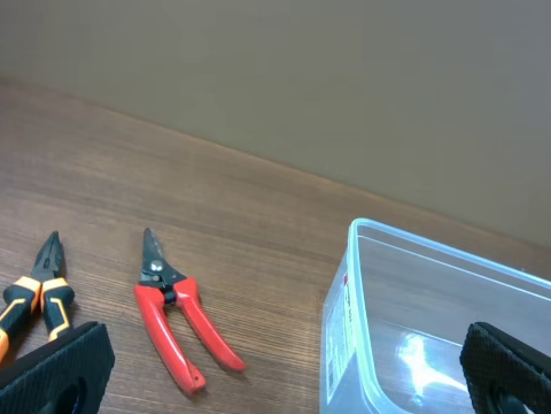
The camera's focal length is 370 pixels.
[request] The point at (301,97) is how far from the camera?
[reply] Maybe 579 millimeters.
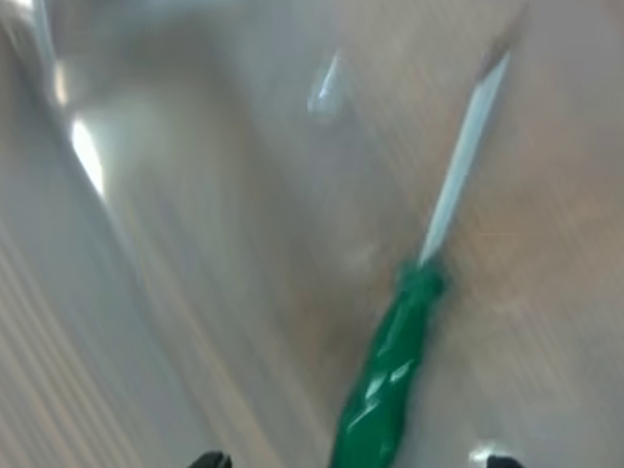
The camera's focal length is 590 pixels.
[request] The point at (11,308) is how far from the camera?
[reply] Maybe 209 millimeters.
